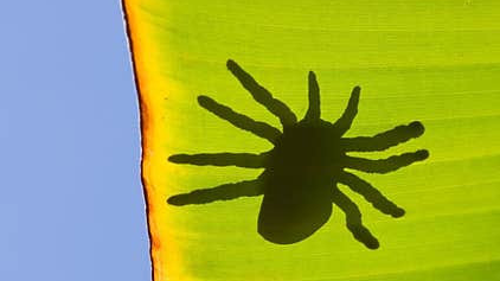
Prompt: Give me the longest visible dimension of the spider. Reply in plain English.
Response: It's about 10.0 cm long.

